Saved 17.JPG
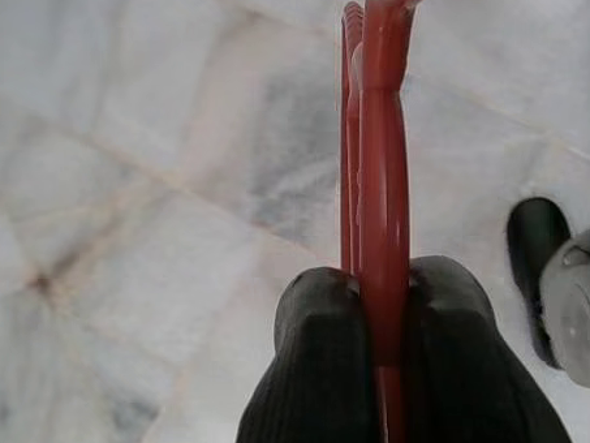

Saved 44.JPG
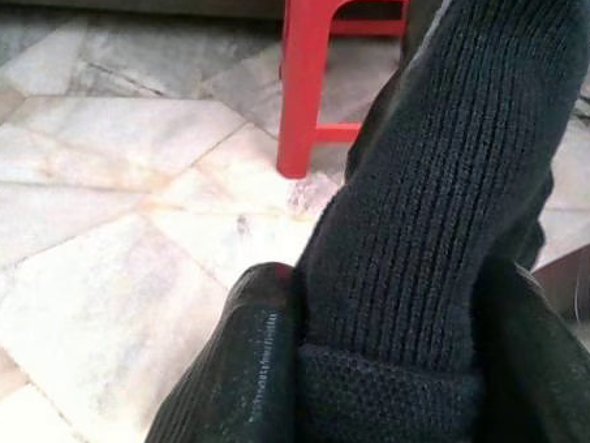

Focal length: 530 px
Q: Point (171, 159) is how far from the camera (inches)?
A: 43.0in.
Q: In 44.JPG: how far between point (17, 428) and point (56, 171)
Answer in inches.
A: 19.3in.
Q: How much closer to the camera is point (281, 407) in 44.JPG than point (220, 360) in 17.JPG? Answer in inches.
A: 25.9in.
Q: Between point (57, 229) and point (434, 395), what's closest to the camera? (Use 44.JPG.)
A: Point (434, 395).
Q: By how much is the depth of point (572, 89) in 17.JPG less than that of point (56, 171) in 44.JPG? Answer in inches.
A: 19.5in.
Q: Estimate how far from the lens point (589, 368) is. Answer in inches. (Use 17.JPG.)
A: 11.3in.
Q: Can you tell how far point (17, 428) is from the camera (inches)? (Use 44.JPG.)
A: 31.9in.
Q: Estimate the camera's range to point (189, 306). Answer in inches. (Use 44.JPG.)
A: 36.2in.
